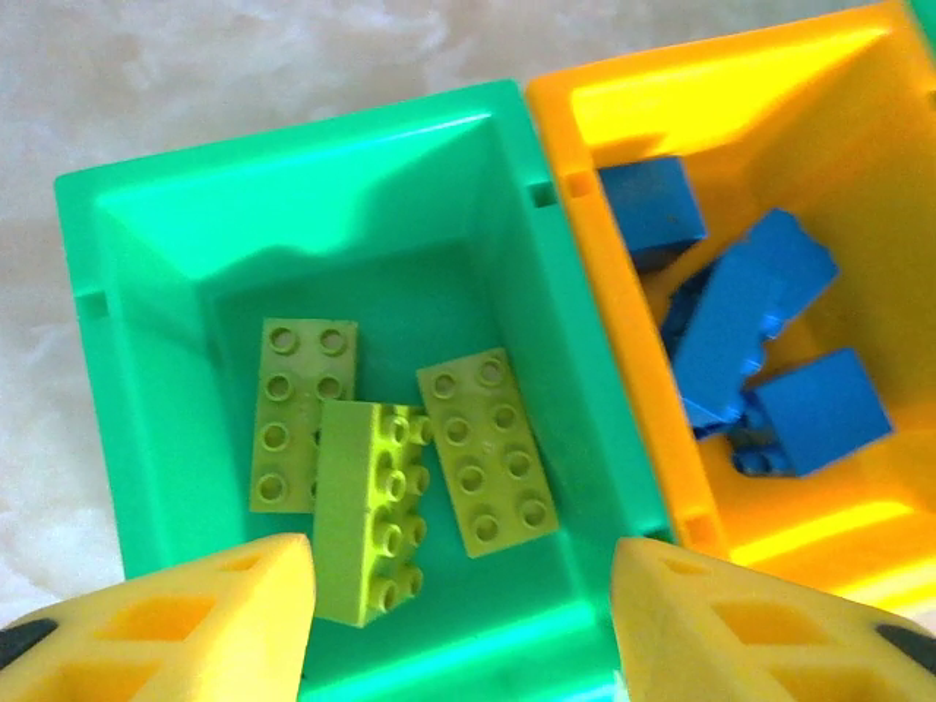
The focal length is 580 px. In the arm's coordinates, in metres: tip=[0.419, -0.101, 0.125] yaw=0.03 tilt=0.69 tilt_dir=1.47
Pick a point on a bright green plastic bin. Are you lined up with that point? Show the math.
Bright green plastic bin: pixel (293, 146)
Spot straight below the gripper: (430, 526)
Gap right in the picture: about -0.038 m
Gap up in the picture: about 0.095 m
Picture right, in the arm's axes = (cos(yaw), sin(yaw)) = (cos(0.03), sin(0.03)) = (1.000, 0.030)
Picture up, in the arm's axes = (-sin(yaw), cos(yaw)) = (-0.030, 1.000)
Move = gap right * picture right + gap up * picture up = -0.038 * (1.000, 0.030) + 0.095 * (-0.030, 1.000) = (-0.041, 0.094) m
Target = tip + move = (0.419, -0.101) + (-0.041, 0.094) = (0.378, -0.007) m
Distance to move = sqrt((-0.041)^2 + 0.094^2) = 0.103 m
Lined up (within 0.02 m)? 0.103 >= 0.02, so no
